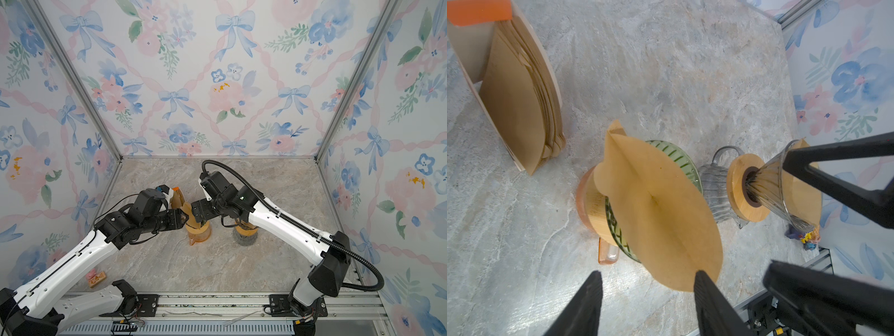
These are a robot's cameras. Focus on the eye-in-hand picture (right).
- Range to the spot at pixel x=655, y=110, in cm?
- I'd estimate 35.9 centimeters.
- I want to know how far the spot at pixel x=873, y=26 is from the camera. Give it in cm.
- 56.6 centimeters.
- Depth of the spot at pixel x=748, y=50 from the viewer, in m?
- I'd estimate 0.558 meters.
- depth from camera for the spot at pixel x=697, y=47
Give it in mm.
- The depth is 447 millimeters.
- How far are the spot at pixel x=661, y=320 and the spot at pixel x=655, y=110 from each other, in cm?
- The distance is about 34.3 centimeters.
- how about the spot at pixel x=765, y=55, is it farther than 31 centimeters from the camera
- yes
